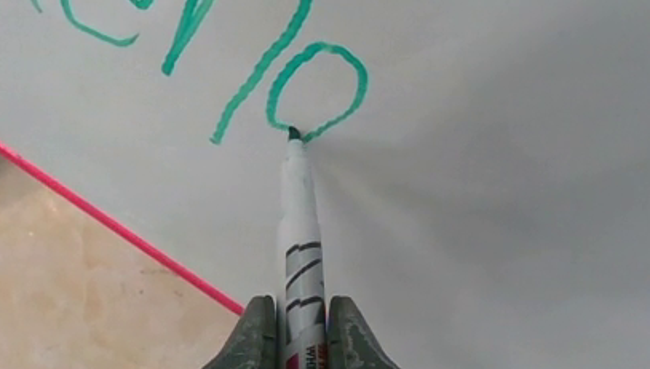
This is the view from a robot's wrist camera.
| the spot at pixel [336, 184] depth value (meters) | 0.195 |
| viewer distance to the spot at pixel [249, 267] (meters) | 0.242 |
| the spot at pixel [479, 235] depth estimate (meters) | 0.185 |
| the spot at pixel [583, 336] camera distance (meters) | 0.190 |
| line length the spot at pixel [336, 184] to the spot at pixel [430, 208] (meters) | 0.028 |
